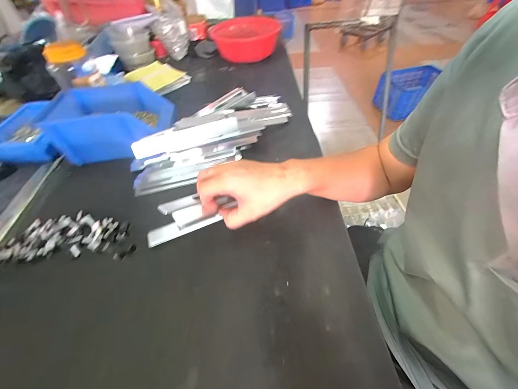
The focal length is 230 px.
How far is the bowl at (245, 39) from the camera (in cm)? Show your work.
Edges: (209, 35), (281, 28)
Real span ≈ 29.3 cm
Apparent span = sqrt((281 - 209)^2 + (35 - 28)^2) = 72 px
Distance from the camera = focal length * real span / apparent span = 230 * 29.3 / 72 = 93.6 cm
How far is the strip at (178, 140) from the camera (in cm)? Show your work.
Edges: (131, 148), (238, 127)
Real span ≈ 22.5 cm
Apparent span = sqrt((238 - 131)^2 + (148 - 127)^2) = 109 px
Distance from the camera = focal length * real span / apparent span = 230 * 22.5 / 109 = 47.5 cm
